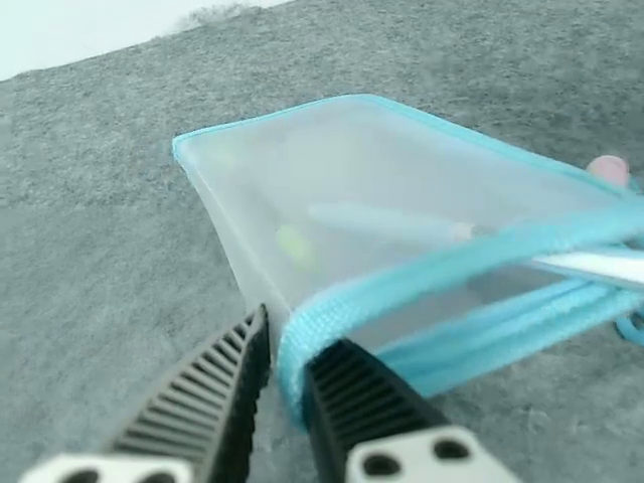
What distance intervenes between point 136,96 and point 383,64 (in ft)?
0.595

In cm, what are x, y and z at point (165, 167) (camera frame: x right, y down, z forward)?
(-9.7, -4.9, 28.3)

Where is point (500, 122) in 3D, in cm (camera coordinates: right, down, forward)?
(10.8, -7.4, 27.5)

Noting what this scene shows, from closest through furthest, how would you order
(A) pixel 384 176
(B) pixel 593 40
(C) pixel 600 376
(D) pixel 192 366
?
(D) pixel 192 366, (C) pixel 600 376, (A) pixel 384 176, (B) pixel 593 40

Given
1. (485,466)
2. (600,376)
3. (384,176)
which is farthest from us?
(384,176)

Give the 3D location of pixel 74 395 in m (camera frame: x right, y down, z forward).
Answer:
(-0.110, 0.067, 0.204)

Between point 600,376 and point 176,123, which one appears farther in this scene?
point 176,123

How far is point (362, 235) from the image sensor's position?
0.201 m

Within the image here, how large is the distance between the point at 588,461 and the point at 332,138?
0.623ft

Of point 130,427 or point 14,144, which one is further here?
point 14,144

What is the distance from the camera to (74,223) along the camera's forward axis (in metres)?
0.263

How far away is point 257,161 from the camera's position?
246 millimetres

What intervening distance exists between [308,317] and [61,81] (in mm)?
355

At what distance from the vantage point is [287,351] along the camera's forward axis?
100mm

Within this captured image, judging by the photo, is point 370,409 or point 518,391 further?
point 518,391

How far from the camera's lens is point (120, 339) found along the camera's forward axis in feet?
0.711

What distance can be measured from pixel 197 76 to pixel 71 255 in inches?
6.53

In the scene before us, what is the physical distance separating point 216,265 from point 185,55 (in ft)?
0.690

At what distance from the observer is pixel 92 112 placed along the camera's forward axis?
32.8 centimetres

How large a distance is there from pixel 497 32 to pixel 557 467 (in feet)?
0.948

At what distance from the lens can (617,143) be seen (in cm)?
25.3

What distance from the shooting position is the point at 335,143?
10.00 inches

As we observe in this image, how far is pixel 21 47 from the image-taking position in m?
0.369
